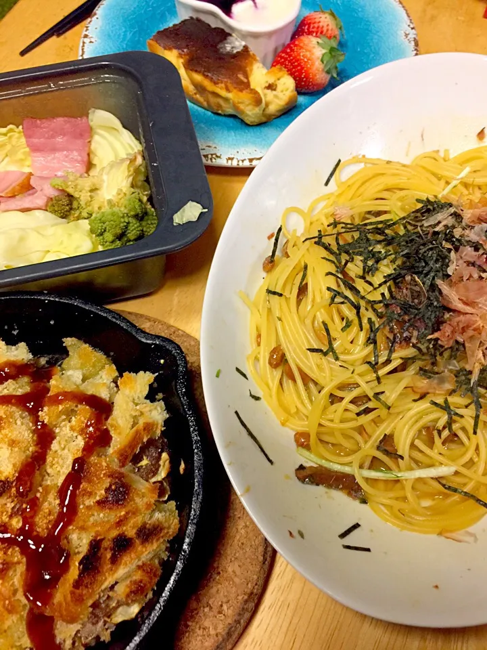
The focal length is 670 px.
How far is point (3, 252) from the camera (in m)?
0.34
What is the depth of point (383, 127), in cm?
36.2
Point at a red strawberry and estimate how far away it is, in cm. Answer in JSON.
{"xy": [310, 61], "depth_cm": 39.9}
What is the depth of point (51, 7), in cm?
46.7
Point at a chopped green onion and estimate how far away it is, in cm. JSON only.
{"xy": [379, 474], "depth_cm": 30.7}
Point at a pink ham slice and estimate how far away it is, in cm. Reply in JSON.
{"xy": [58, 145], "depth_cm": 38.2}
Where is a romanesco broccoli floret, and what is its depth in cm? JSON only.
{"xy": [124, 223], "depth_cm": 34.4}
